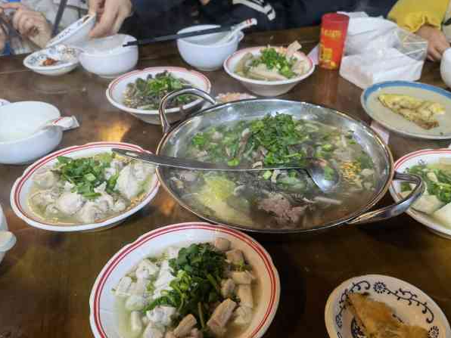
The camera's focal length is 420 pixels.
* **measured depth of the bowl of tofu soup @ column 185, row 299:** 452mm.
* **the metal serving spoon depth:** 527mm.
* **distance camera to the small blue patterned dish @ column 404, row 311:** 465mm.
* **less depth (pixel column 203, row 327 vs pixel column 297, row 182):** Pixel column 203, row 327.
* **pixel column 68, row 167 camera distance:** 587mm.
* **distance pixel column 281, row 190 to the bowl of tofu soup @ column 185, row 299:** 191mm.
* **pixel column 281, row 190 distance from viewpoint:** 557mm.
* **direct distance the small blue patterned dish @ column 404, row 311–the metal serving spoon @ column 194, row 164:** 301mm.
